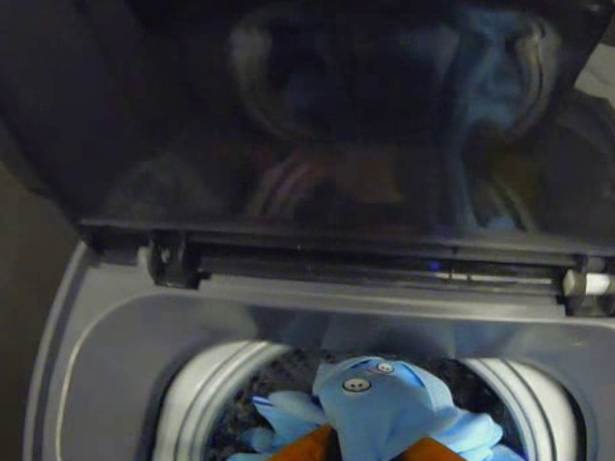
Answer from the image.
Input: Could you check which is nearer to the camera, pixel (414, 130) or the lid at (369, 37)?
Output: lid at (369, 37)
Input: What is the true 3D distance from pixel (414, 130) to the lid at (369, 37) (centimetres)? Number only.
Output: 5
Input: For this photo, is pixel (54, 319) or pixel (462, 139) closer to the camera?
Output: pixel (462, 139)
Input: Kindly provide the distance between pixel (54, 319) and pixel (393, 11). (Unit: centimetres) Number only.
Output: 29
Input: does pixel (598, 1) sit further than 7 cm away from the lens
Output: yes
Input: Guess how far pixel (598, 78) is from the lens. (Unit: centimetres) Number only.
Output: 12
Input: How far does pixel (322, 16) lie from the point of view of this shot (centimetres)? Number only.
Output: 13
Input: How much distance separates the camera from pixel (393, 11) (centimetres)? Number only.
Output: 12
